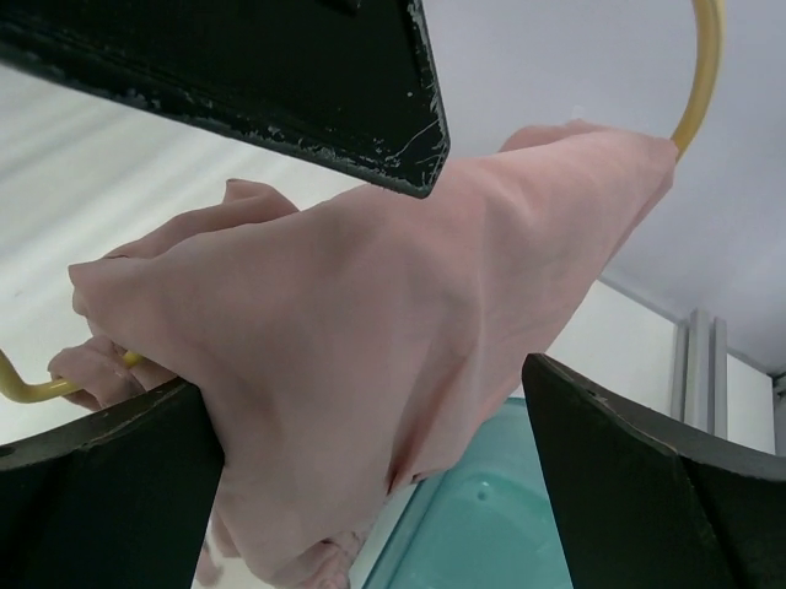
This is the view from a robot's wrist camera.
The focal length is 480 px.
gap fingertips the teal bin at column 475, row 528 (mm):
327
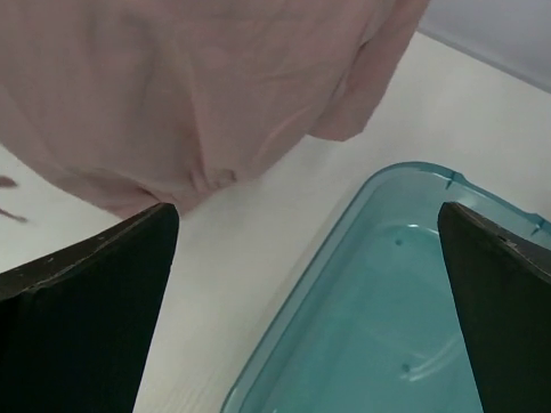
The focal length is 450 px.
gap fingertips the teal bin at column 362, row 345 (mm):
351
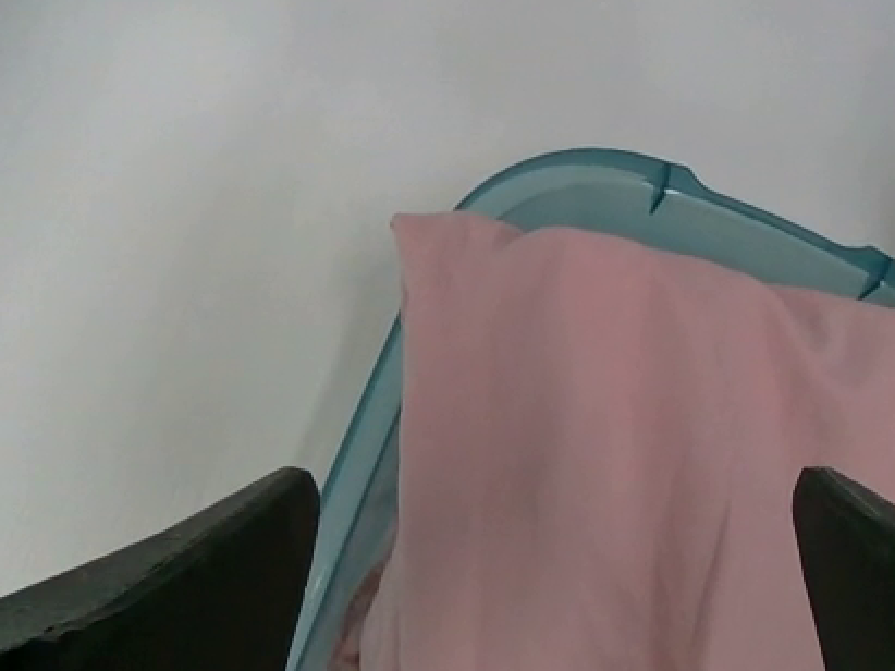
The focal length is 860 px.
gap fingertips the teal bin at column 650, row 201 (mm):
216
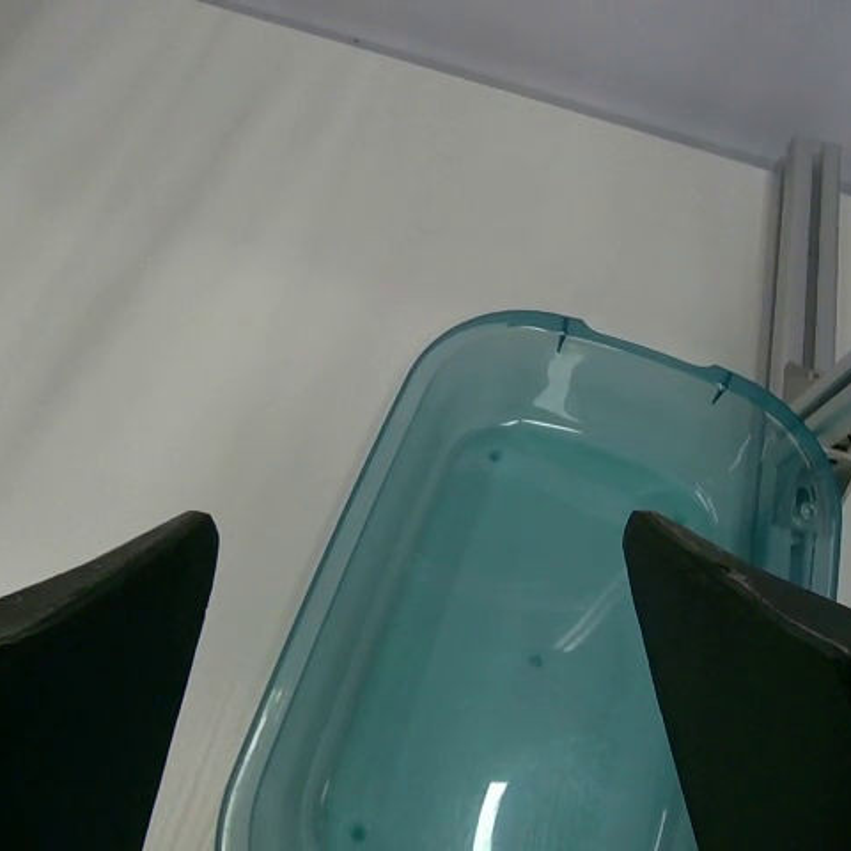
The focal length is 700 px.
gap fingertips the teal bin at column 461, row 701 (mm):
285
